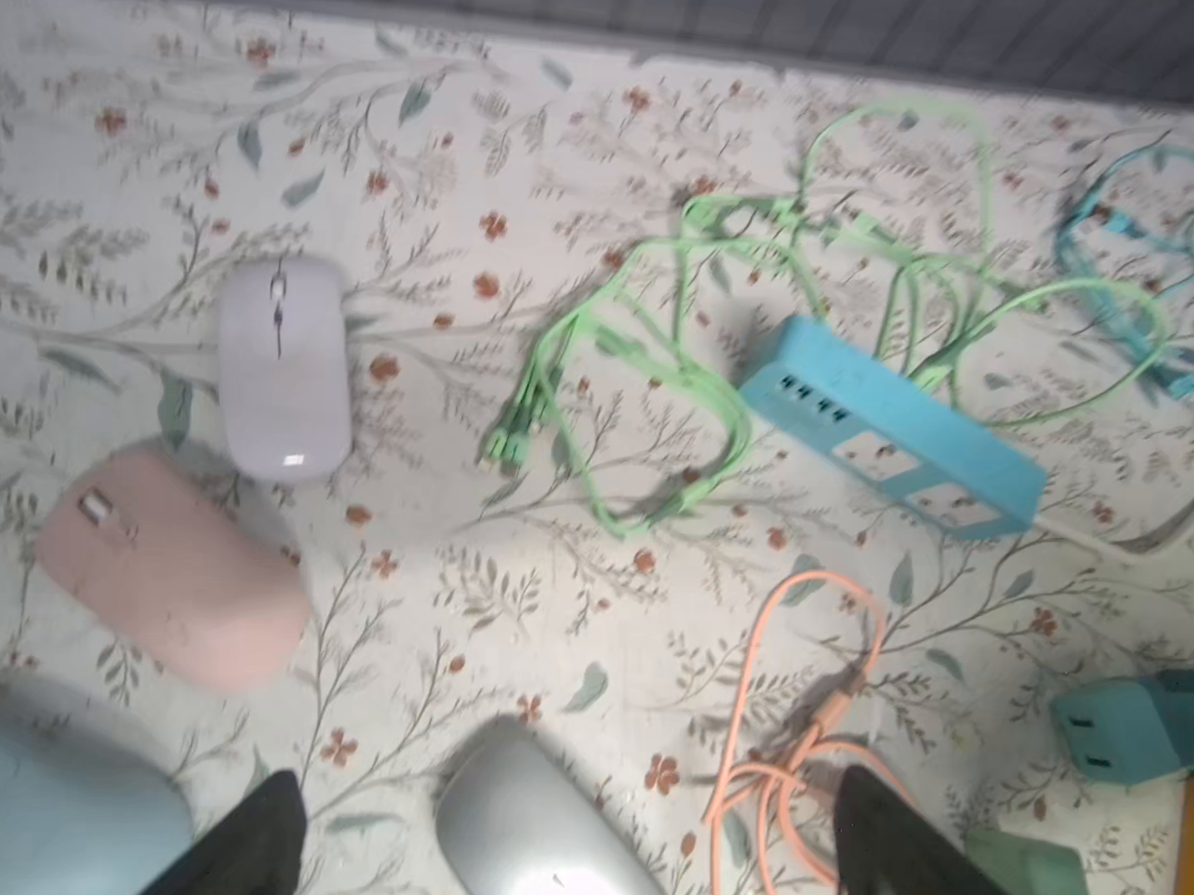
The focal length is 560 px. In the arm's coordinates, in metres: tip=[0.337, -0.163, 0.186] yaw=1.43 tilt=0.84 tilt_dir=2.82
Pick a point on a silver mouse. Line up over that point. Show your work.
Silver mouse: pixel (562, 887)
Going straight down, the gripper lands at: (494, 737)
Gap right in the image: about 0.028 m
Gap up in the image: about -0.051 m
Image right, in the arm's axes = (cos(yaw), sin(yaw)) = (cos(1.43), sin(1.43)) = (0.140, 0.990)
Image up, in the arm's axes = (-sin(yaw), cos(yaw)) = (-0.990, 0.140)
Move = gap right * image right + gap up * image up = 0.028 * (0.140, 0.990) + (-0.051) * (-0.990, 0.140) = (0.054, 0.021) m
Target = tip + move = (0.337, -0.163) + (0.054, 0.021) = (0.391, -0.142) m
Length of the move = sqrt(0.054^2 + 0.021^2) = 0.058 m
Lined up before moving (within 0.02 m)? 0.058 >= 0.02, so no
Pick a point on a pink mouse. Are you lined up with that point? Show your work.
Pink mouse: pixel (141, 547)
Going straight down, the gripper lands at: (494, 737)
Gap right in the image: about -0.142 m
Gap up in the image: about 0.067 m
Image right, in the arm's axes = (cos(yaw), sin(yaw)) = (cos(1.43), sin(1.43)) = (0.140, 0.990)
Image up, in the arm's axes = (-sin(yaw), cos(yaw)) = (-0.990, 0.140)
Move = gap right * image right + gap up * image up = -0.142 * (0.140, 0.990) + 0.067 * (-0.990, 0.140) = (-0.086, -0.131) m
Target = tip + move = (0.337, -0.163) + (-0.086, -0.131) = (0.251, -0.294) m
Length of the move = sqrt((-0.086)^2 + (-0.131)^2) = 0.157 m
Lined up (within 0.02 m)? 0.157 >= 0.02, so no
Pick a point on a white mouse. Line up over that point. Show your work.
White mouse: pixel (285, 363)
Going straight down, the gripper lands at: (494, 737)
Gap right in the image: about -0.104 m
Gap up in the image: about 0.153 m
Image right, in the arm's axes = (cos(yaw), sin(yaw)) = (cos(1.43), sin(1.43)) = (0.140, 0.990)
Image up, in the arm's axes = (-sin(yaw), cos(yaw)) = (-0.990, 0.140)
Move = gap right * image right + gap up * image up = -0.104 * (0.140, 0.990) + 0.153 * (-0.990, 0.140) = (-0.166, -0.082) m
Target = tip + move = (0.337, -0.163) + (-0.166, -0.082) = (0.171, -0.245) m
Length of the move = sqrt((-0.166)^2 + (-0.082)^2) = 0.185 m
Lined up before moving (within 0.02 m)? 0.185 >= 0.02, so no
